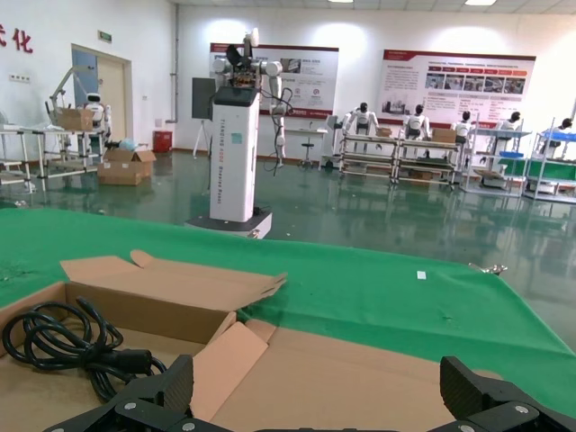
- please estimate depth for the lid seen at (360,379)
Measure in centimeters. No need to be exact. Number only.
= 39
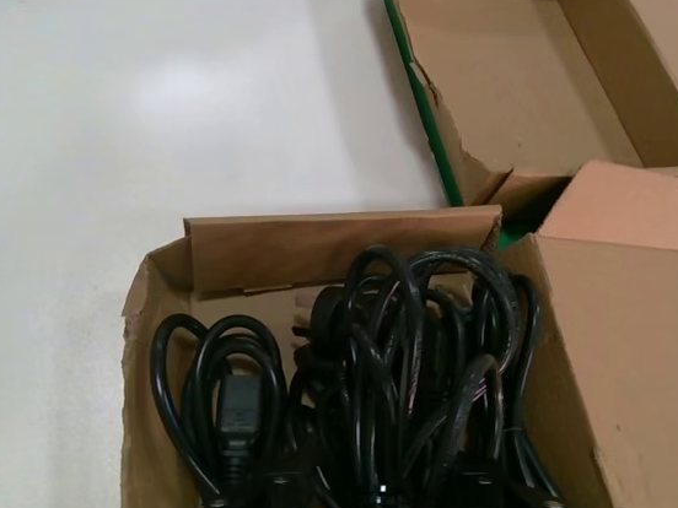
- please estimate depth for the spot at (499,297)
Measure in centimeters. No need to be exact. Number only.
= 23
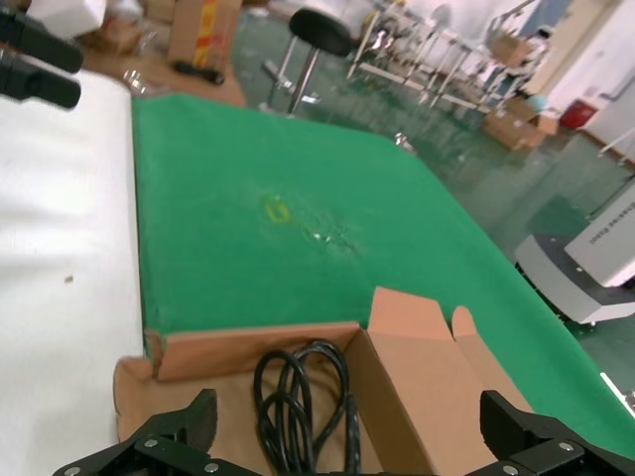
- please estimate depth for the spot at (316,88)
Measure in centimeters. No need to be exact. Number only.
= 355
